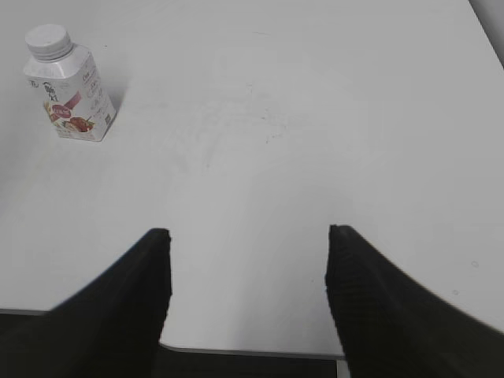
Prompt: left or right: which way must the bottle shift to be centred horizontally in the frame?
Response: right

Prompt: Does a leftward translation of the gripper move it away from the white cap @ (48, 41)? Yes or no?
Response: No.

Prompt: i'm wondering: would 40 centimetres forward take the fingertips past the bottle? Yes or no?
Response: Yes.

